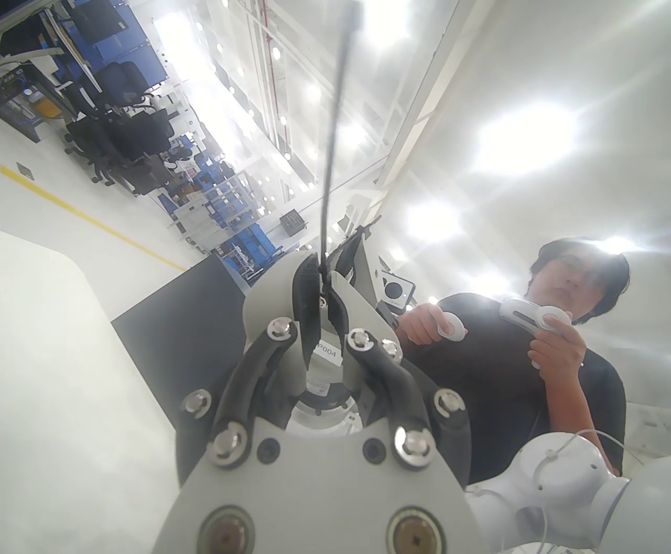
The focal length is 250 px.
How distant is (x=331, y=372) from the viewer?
204 mm

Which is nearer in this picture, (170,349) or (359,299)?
(359,299)

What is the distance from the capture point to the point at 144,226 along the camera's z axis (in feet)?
10.476

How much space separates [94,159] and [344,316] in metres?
3.785

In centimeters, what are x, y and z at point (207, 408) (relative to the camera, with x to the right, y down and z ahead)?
(-3.3, 3.7, 7.0)

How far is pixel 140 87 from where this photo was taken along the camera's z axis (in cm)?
290.4

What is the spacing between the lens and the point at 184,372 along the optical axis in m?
0.726

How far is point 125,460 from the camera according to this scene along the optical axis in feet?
1.196

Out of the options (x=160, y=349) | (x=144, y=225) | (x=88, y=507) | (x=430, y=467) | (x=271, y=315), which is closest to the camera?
(x=430, y=467)

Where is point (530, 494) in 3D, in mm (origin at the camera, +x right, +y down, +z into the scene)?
(275, 294, 305)

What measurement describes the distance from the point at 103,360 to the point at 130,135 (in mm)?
3505

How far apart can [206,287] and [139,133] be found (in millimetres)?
3248

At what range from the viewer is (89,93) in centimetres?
243.3

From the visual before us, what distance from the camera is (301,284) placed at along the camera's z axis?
11.7cm

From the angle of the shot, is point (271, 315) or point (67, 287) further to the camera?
point (67, 287)

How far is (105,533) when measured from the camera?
0.266m

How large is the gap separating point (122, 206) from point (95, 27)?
1792 millimetres
